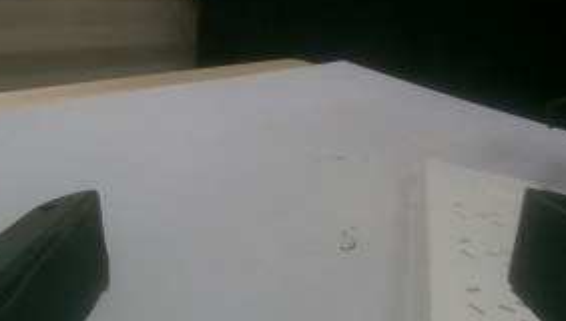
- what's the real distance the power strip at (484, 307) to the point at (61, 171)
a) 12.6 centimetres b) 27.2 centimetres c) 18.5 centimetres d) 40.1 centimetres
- b
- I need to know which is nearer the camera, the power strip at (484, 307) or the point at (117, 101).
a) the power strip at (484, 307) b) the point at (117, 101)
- a
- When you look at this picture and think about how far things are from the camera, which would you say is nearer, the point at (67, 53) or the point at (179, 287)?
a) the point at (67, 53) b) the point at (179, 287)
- b
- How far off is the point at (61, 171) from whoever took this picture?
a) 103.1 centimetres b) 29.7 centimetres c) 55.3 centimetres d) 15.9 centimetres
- b
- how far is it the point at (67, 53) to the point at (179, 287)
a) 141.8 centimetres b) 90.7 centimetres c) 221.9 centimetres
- a
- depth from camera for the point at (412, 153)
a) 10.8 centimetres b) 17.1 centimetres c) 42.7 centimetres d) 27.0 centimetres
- c
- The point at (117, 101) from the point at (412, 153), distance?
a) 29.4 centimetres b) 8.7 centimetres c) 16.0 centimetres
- a
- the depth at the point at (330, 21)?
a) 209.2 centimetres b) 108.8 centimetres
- b
